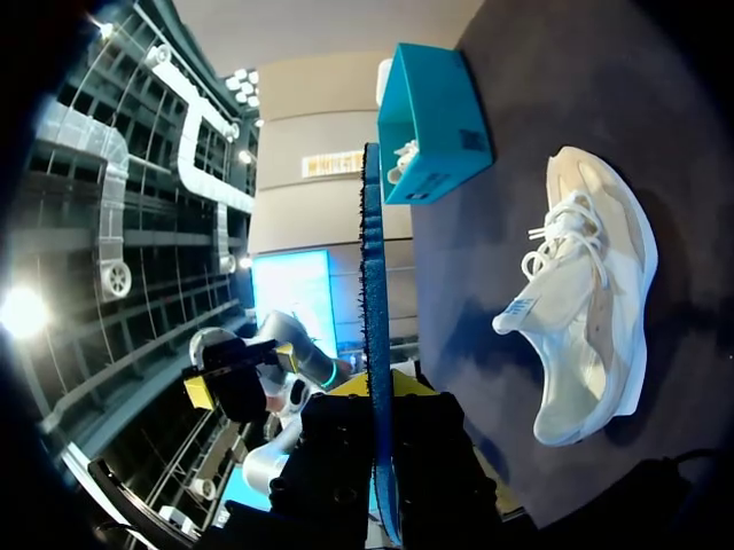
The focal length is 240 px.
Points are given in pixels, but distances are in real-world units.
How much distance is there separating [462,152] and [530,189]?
13.0 centimetres

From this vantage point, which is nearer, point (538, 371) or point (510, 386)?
point (538, 371)

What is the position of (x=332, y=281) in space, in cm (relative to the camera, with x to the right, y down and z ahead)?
(-41.8, -0.6, 194.6)

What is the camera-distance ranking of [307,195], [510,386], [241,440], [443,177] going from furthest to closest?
[241,440] > [307,195] > [443,177] > [510,386]

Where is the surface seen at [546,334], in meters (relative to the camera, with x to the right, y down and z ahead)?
(0.094, 0.030, 0.114)

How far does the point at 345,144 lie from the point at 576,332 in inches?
95.09

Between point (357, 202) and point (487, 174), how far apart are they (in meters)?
1.802

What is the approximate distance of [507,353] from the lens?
15.16 inches

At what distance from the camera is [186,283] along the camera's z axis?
4.368m

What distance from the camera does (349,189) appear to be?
2.078 meters

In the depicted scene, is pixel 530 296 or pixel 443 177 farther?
pixel 443 177

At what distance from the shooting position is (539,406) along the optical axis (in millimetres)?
283

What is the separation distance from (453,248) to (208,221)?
6.536m

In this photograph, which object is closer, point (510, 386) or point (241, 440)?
point (510, 386)

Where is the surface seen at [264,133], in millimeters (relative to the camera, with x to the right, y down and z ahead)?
(-1248, -1562, 1963)

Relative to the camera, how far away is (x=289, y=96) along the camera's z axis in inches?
68.03

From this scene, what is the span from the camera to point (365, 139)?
6.852 ft

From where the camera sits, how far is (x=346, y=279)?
198.3 cm

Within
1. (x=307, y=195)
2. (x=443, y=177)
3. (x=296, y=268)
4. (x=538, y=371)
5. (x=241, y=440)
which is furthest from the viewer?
(x=241, y=440)

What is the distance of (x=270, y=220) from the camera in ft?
6.321

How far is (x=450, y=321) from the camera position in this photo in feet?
2.134

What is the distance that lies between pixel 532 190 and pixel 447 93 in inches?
9.50

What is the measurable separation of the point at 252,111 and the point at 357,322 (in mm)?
6244
